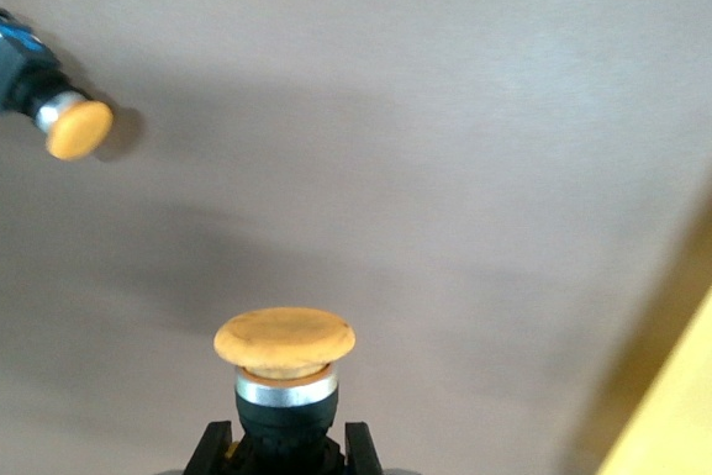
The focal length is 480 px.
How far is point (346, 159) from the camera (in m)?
0.27
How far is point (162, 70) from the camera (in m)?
0.26
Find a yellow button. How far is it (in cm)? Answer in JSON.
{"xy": [83, 127], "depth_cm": 24.9}
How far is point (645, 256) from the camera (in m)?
0.27
